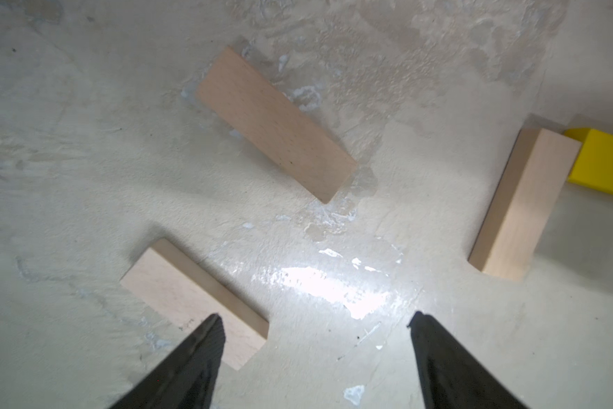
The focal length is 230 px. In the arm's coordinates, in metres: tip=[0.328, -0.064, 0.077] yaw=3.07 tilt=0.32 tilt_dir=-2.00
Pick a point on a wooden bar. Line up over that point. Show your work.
Wooden bar: at (544, 154)
Spot straight below the gripper: (315, 258)
Offset right in the image ≈ 0.136 m
Offset up in the image ≈ 0.064 m
Image right, in the arm's axes = (cos(yaw), sin(yaw)) = (cos(3.07), sin(3.07)) = (-0.997, 0.072)
Image up, in the arm's axes = (-sin(yaw), cos(yaw)) = (-0.072, -0.997)
Move = offset right × image right + offset up × image up = 0.136 × (-0.997, 0.072) + 0.064 × (-0.072, -0.997) = (-0.140, -0.054) m
Target = tip + move = (0.328, -0.064) + (-0.140, -0.054) = (0.188, -0.118) m
Length of the move = √((-0.140)² + (-0.054)²) = 0.150 m
Already lined up (within 0.02 m)? 0.150 ≥ 0.02, so no
